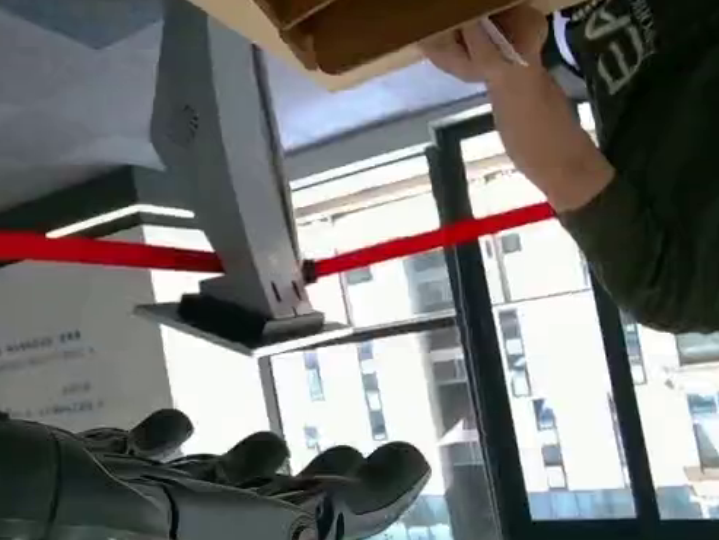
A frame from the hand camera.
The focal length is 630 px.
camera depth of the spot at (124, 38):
1940 millimetres
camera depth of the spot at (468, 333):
3458 millimetres
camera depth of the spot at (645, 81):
880 millimetres
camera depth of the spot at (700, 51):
844 millimetres
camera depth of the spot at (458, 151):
3428 millimetres
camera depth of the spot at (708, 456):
3191 millimetres
